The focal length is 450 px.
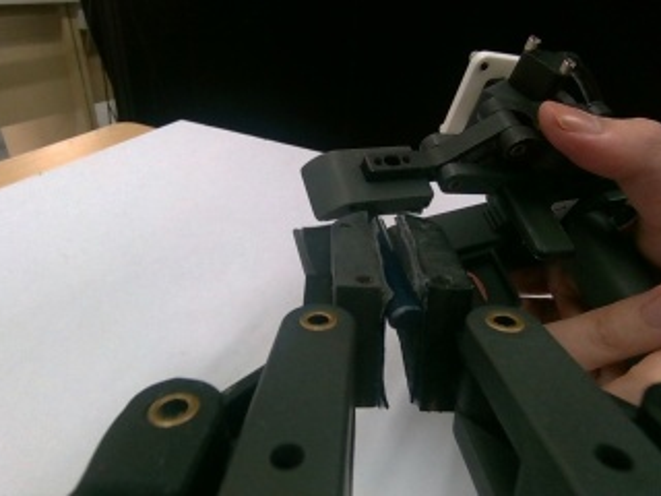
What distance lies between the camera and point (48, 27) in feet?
4.981

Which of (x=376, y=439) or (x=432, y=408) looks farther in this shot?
(x=376, y=439)

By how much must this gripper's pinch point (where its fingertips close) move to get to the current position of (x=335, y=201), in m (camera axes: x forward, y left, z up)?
(0.034, 0.010, 0.017)

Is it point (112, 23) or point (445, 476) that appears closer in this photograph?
point (445, 476)

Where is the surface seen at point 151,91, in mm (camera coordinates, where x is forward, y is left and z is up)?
(1380, 548, 478)

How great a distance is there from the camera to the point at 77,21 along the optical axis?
155.2 cm

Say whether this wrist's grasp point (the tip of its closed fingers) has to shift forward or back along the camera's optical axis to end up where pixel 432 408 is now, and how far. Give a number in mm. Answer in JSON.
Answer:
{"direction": "back", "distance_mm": 22}

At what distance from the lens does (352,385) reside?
62mm

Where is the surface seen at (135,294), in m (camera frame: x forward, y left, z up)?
(0.289, 0.125, -0.030)

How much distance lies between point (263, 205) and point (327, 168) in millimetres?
253

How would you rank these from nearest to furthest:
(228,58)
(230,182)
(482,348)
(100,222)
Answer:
1. (482,348)
2. (100,222)
3. (230,182)
4. (228,58)

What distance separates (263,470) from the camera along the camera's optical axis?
0.048 metres

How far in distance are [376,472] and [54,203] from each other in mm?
338

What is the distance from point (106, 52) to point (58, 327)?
136.9cm

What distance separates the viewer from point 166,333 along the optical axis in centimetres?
26.2

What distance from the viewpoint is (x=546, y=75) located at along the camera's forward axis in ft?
0.587

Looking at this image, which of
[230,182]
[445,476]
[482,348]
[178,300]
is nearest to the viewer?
[482,348]

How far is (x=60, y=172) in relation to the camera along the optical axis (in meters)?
0.427

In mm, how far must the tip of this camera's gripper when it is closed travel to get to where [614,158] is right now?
88

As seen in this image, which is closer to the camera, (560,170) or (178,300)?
(560,170)

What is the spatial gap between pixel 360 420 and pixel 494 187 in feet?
0.429

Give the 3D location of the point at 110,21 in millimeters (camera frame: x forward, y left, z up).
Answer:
(1291, 632, 650)

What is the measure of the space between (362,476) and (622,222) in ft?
0.500

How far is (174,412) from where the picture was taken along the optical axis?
0.062 metres

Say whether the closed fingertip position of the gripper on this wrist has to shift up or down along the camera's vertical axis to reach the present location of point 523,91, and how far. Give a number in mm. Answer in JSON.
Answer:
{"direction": "up", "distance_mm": 69}

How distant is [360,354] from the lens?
85mm

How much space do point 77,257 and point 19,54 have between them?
1.562 metres
